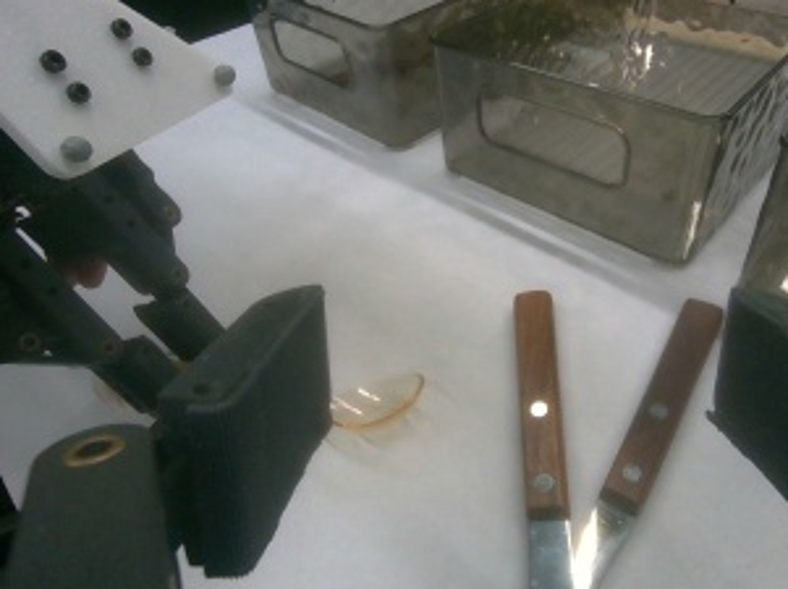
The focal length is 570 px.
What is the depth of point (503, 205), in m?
0.31
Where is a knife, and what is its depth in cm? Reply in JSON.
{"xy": [632, 477], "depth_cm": 18.0}
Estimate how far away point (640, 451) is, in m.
0.19
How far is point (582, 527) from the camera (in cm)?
17.9
